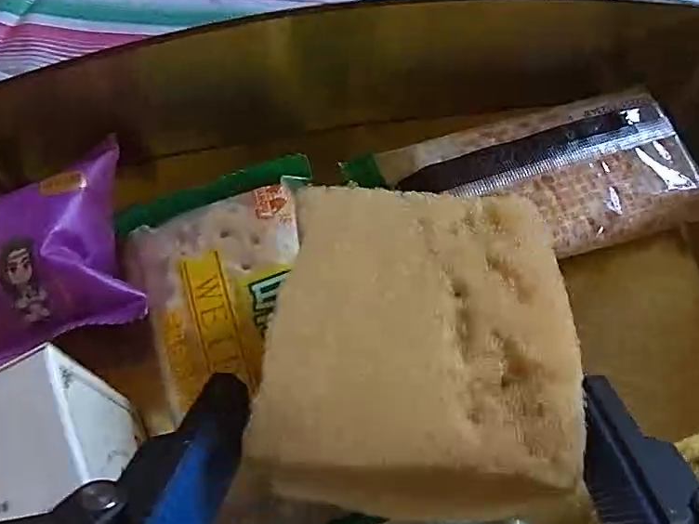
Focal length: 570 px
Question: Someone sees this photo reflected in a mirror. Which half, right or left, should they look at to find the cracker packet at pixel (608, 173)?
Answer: Left

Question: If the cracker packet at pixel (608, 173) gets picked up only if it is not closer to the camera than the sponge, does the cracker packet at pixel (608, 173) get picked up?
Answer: Yes

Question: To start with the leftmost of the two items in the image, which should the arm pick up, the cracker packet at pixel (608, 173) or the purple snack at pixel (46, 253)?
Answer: The purple snack

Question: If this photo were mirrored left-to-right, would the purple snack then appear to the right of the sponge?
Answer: Yes

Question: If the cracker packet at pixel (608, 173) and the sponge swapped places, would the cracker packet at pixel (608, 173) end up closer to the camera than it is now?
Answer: Yes

